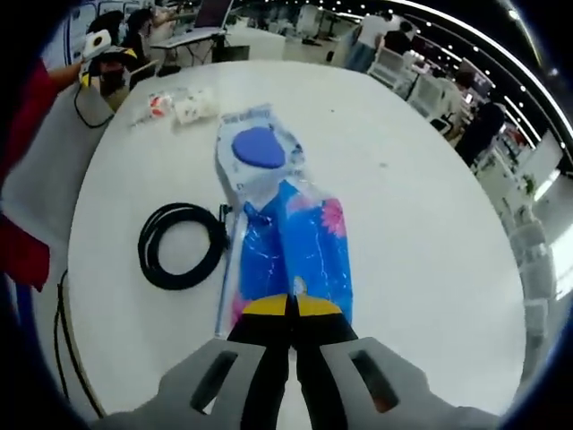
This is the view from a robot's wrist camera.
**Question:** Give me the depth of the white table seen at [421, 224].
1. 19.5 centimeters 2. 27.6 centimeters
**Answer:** 2

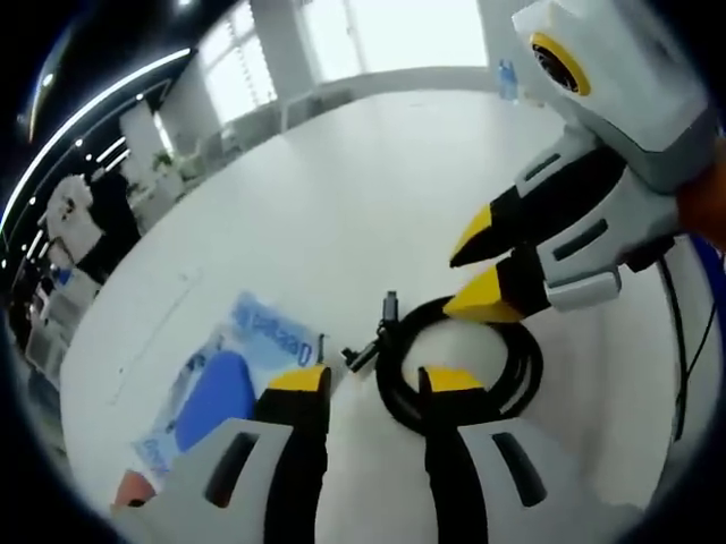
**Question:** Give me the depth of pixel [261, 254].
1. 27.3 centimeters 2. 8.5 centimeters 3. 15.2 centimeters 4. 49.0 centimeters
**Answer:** 1

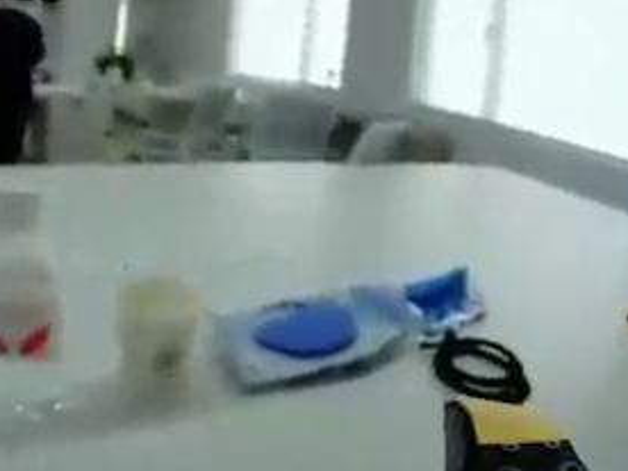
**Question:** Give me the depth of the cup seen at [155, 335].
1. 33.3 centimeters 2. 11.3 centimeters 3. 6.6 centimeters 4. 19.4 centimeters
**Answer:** 1

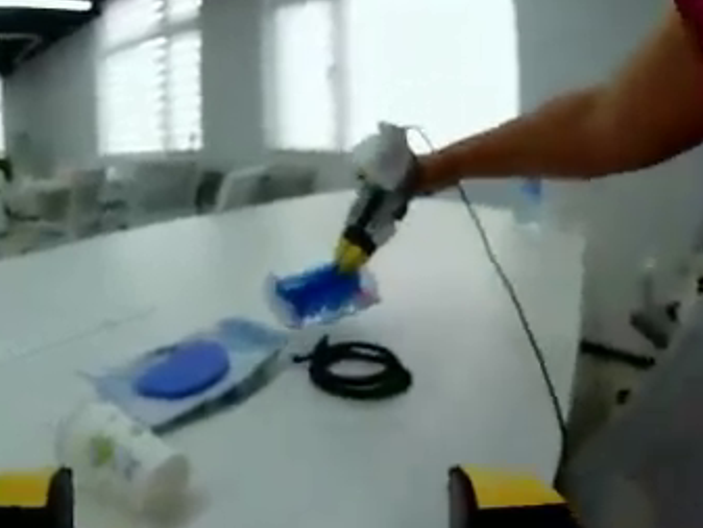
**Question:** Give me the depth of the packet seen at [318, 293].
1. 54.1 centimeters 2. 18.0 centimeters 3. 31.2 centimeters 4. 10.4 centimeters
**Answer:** 1

